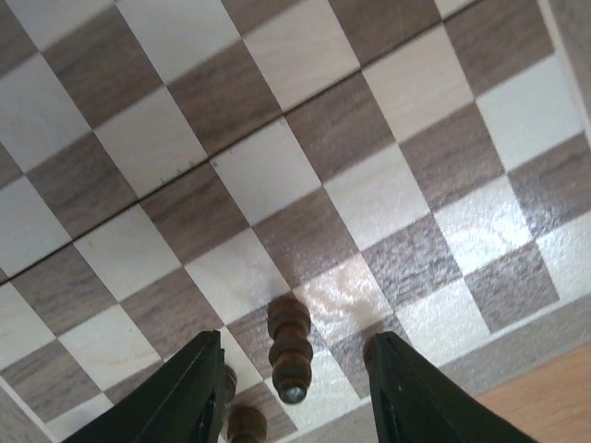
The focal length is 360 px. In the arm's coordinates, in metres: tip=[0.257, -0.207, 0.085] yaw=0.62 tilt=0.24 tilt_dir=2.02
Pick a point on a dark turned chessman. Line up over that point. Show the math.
Dark turned chessman: at (288, 316)
Going straight down, the gripper lands at: (292, 287)
Error right in the picture ≈ -0.001 m
Error up in the picture ≈ -0.009 m
Picture right, in the arm's axes = (cos(yaw), sin(yaw)) = (cos(0.62), sin(0.62)) = (0.814, 0.581)
Picture up, in the arm's axes = (-sin(yaw), cos(yaw)) = (-0.581, 0.814)
Move = error right · picture right + error up · picture up = -0.001 · (0.814, 0.581) + (-0.009) · (-0.581, 0.814) = (0.004, -0.008) m
Target = tip + move = (0.257, -0.207) + (0.004, -0.008) = (0.261, -0.215) m
Length of the move = √(0.004² + (-0.008)²) = 0.009 m
Already lined up (within 0.02 m)? 0.009 < 0.02, so yes
